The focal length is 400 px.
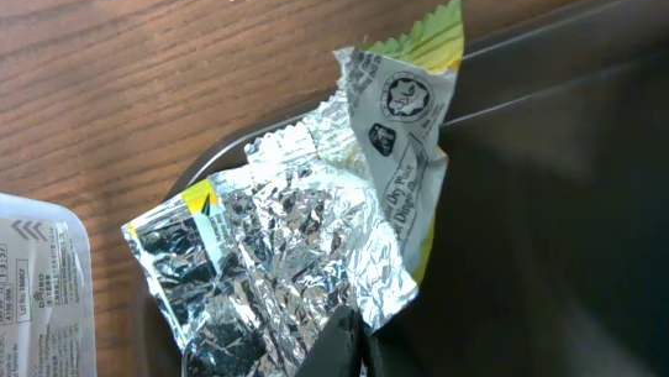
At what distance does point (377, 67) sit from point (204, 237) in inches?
2.62

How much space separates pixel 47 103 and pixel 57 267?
0.078 meters

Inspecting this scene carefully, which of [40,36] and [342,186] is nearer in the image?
[342,186]

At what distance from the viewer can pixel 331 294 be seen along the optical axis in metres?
0.098

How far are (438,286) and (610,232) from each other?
4.5cm

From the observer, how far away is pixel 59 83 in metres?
0.163

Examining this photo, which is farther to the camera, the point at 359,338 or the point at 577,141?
the point at 577,141

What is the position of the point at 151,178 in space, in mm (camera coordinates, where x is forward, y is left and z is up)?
(141, 63, 3)

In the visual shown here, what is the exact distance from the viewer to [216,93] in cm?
14.0

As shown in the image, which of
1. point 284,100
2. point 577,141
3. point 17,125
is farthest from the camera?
point 17,125

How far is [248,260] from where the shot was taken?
0.361 feet

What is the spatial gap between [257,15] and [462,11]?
70mm

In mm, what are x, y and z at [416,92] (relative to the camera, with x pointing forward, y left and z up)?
(92, -19, 22)

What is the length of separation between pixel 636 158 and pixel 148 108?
6.07 inches

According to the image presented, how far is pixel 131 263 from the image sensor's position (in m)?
0.136

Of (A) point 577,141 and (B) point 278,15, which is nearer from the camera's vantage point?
(A) point 577,141

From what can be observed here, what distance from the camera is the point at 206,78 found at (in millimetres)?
143

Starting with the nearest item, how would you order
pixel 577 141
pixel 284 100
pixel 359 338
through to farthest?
pixel 359 338
pixel 577 141
pixel 284 100

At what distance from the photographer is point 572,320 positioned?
0.314 feet

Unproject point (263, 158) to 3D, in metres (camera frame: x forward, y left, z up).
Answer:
(0.112, 0.019, 0.008)

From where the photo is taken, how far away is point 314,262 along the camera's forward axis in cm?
10.2

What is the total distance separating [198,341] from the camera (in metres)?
0.113

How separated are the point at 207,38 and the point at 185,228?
0.234 ft
